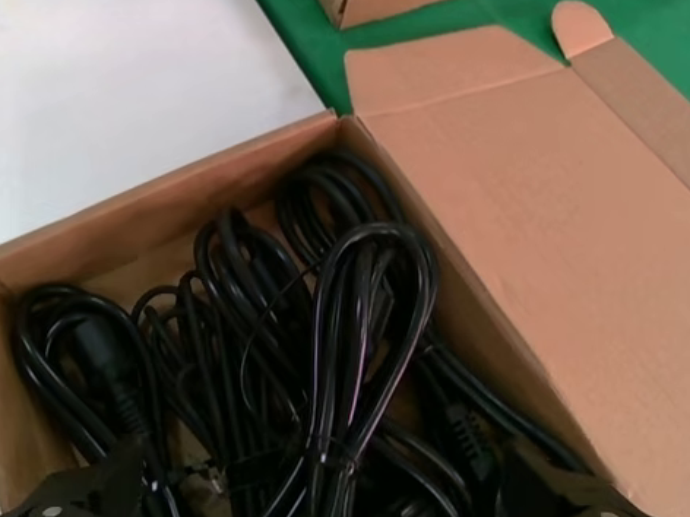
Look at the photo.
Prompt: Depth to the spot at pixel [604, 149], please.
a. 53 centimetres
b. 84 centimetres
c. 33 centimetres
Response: c.

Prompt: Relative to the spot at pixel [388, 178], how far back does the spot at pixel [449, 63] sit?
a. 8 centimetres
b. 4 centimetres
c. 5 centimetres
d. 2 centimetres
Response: c.

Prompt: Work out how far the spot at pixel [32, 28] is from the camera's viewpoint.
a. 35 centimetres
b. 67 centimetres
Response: a.

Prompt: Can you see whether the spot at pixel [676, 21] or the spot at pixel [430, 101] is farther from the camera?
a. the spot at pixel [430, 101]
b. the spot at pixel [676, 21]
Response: b.

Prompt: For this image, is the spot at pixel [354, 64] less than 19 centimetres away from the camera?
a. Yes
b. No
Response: b.

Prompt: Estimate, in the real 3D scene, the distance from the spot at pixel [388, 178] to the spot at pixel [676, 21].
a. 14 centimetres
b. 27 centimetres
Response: b.

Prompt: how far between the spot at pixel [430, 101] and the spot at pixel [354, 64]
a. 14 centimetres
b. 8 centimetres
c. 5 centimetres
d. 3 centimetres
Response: c.

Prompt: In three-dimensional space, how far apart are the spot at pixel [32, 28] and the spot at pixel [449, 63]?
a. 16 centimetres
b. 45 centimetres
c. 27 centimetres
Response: c.

